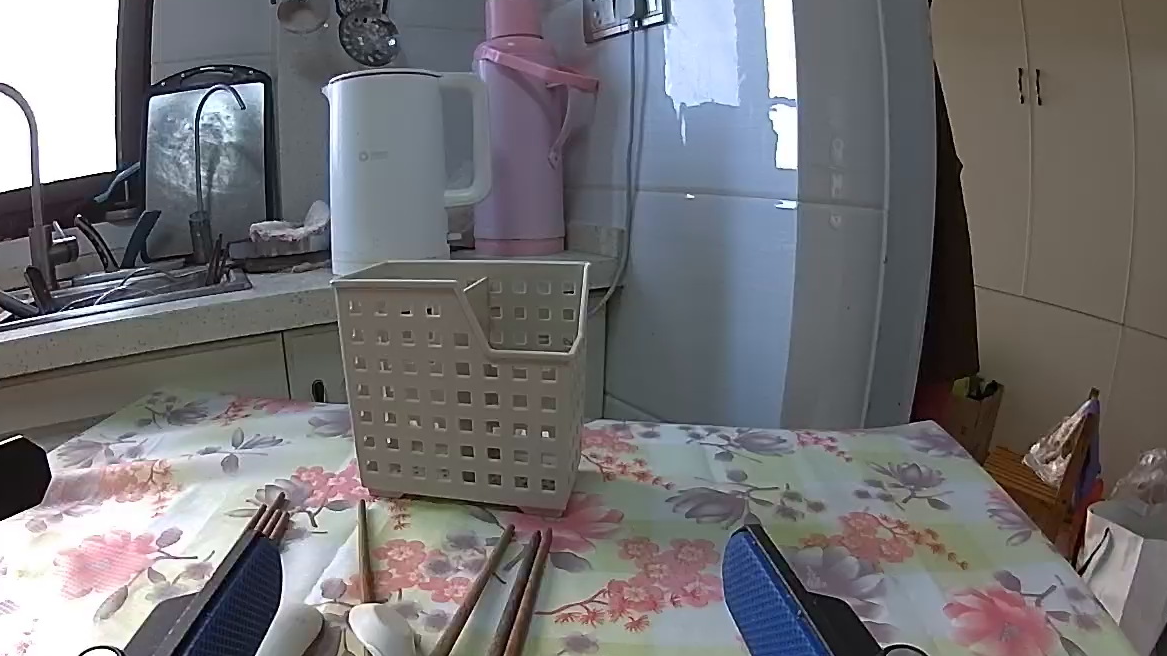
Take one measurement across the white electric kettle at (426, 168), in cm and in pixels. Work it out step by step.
Real size: about 19.8 cm
Edges: (329, 173), (491, 165)
Apparent size = sqrt((491 - 329)^2 + (173 - 165)^2) = 162 px
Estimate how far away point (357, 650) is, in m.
0.267
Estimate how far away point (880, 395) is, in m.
0.696
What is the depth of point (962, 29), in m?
1.554
